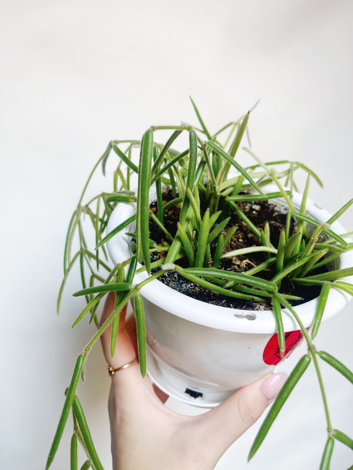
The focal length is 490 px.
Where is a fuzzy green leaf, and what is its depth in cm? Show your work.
Position in the image: (279, 402)
Opposite edges: (247, 459), (307, 355)
Span in pixels = √((307 - 247)² + (459 - 355)²) = 120 px
Physical span ≈ 5.1 cm
Depth = focal length × physical span / span in pixels = 490 × 5.1 / 120 = 20.8 cm
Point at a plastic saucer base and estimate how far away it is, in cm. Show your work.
Position in the image: (183, 386)
Opposite edges: (147, 368), (218, 404)
Span in pixels = √((218 - 147)² + (404 - 368)²) = 80 px
Physical span ≈ 5.3 cm
Depth = focal length × physical span / span in pixels = 490 × 5.3 / 80 = 32.5 cm
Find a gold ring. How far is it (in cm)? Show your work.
Position in the image: (120, 368)
Opposite edges: (108, 371), (136, 361)
Span in pixels = √((136 - 108)² + (371 - 361)²) = 30 px
Physical span ≈ 1.9 cm
Depth = focal length × physical span / span in pixels = 490 × 1.9 / 30 = 31.0 cm
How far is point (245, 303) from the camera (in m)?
0.249
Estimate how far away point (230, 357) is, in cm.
25.3
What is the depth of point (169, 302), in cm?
23.3
